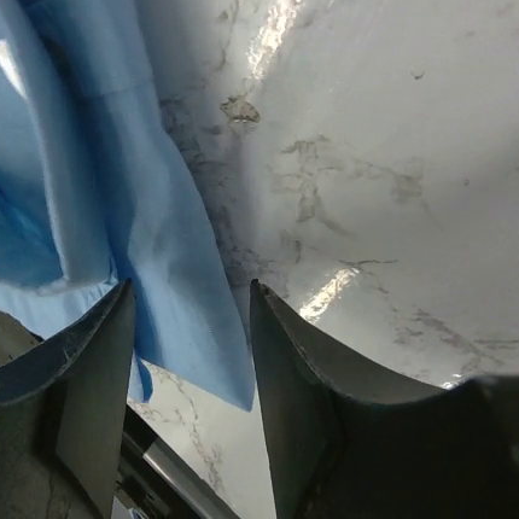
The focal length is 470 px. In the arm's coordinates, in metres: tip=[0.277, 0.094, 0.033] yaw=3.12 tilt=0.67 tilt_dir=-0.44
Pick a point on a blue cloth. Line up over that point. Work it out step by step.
Blue cloth: at (34, 226)
Spot straight below the gripper: (218, 270)
Offset right in the image ~ -0.088 m
Offset up in the image ~ -0.012 m, ignoring height (the point only appears above the landing spot because of the viewpoint)
Image right, in the arm's axes = (cos(yaw), sin(yaw)) = (cos(3.12), sin(3.12)) = (-1.000, 0.022)
Image up, in the arm's axes = (-sin(yaw), cos(yaw)) = (-0.022, -1.000)
Move = offset right * image right + offset up * image up = -0.088 * (-1.000, 0.022) + (-0.012) * (-0.022, -1.000) = (0.088, 0.010) m
Goal = tip + move = (0.277, 0.094) + (0.088, 0.010) = (0.365, 0.104) m
Length of the move = sqrt(0.088**2 + 0.010**2) = 0.089 m
Lined up already (within 0.02 m)? 0.089 >= 0.02, so no
